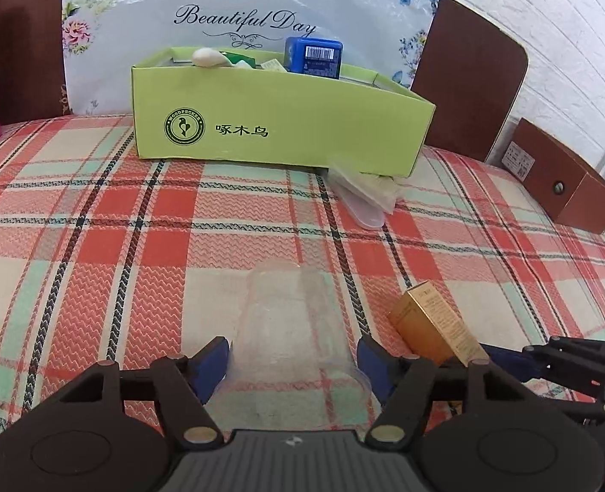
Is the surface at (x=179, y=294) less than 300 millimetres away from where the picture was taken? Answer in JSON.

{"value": true}

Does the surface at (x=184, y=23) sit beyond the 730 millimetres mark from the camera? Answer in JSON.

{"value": false}

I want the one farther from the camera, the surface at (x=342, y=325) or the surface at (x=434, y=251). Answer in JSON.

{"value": "surface at (x=434, y=251)"}

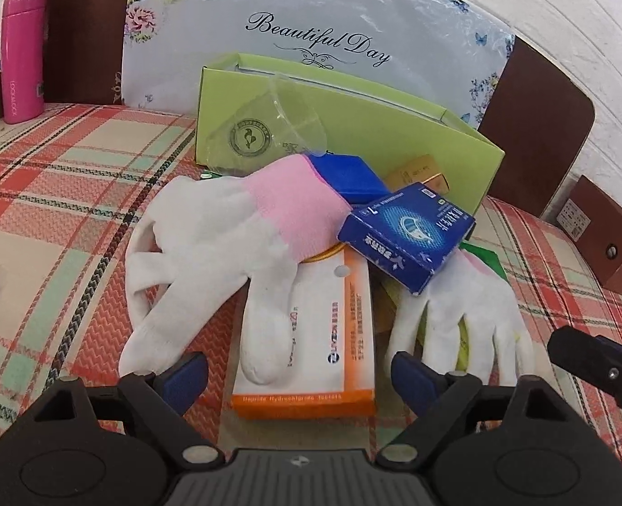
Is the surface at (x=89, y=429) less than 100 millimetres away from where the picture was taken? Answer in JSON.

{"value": true}

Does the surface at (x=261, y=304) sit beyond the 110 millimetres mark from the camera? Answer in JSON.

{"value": true}

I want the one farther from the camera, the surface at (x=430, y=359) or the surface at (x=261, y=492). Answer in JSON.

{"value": "surface at (x=430, y=359)"}

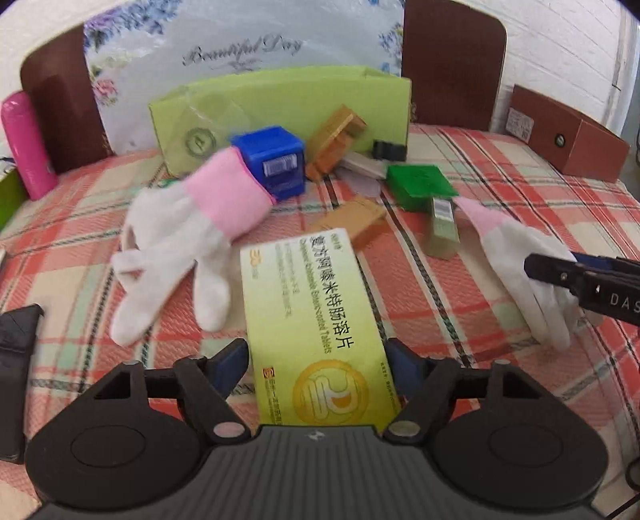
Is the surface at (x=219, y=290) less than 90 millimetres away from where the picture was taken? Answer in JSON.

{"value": false}

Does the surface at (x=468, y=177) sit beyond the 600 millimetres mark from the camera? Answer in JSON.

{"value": false}

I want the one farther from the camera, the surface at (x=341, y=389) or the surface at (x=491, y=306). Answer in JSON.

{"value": "surface at (x=491, y=306)"}

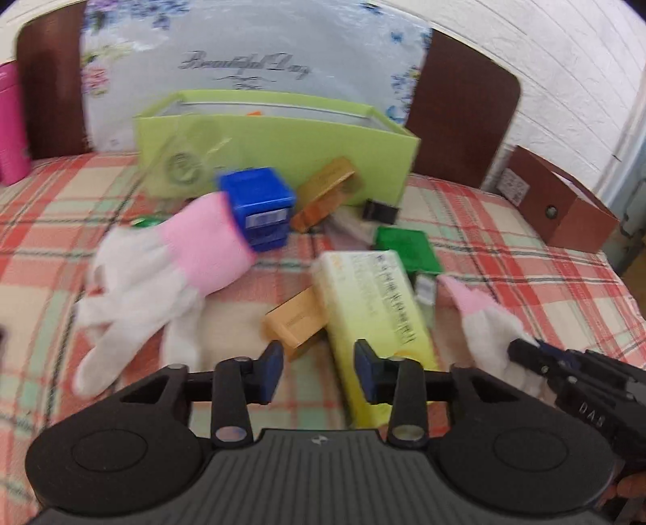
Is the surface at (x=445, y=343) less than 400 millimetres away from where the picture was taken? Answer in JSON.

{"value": true}

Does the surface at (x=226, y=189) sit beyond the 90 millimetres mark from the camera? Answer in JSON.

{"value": true}

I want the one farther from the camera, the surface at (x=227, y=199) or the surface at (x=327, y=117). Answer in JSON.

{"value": "surface at (x=327, y=117)"}

